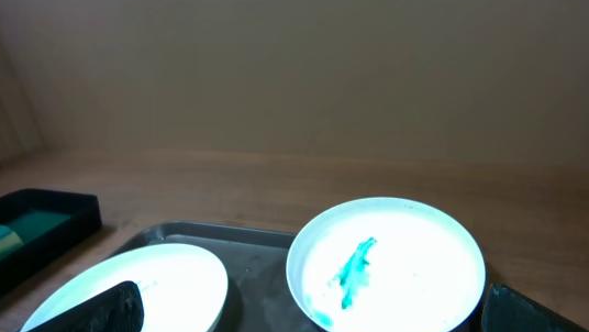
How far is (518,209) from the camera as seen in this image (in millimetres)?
437

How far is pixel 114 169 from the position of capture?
2.381ft

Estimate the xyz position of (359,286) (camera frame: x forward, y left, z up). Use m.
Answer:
(0.333, -0.062, -0.114)

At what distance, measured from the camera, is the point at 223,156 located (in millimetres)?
719

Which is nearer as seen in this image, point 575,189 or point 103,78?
point 575,189

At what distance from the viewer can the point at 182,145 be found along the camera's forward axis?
78.5 centimetres

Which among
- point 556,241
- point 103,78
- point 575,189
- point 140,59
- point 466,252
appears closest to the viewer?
point 466,252

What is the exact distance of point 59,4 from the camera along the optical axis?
0.74 metres

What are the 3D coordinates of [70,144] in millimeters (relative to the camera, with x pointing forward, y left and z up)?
(919, 560, 53)

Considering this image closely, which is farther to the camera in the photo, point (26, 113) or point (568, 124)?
point (26, 113)

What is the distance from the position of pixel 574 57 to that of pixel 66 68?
3.119 ft

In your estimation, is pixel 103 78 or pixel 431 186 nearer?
pixel 431 186

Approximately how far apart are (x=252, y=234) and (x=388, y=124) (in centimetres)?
30.3

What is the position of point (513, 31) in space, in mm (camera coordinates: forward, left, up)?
(471, -300, 184)

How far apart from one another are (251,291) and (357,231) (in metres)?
0.13

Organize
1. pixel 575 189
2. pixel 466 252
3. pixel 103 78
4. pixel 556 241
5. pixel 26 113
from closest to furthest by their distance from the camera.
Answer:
pixel 466 252 → pixel 556 241 → pixel 575 189 → pixel 103 78 → pixel 26 113

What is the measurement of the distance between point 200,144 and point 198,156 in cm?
3.9

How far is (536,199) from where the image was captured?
0.45m

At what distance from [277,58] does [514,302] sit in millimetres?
585

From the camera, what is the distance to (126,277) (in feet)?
1.29

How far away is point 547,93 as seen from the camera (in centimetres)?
48.6

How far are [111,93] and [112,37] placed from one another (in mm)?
125

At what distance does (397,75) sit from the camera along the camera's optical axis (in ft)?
1.82
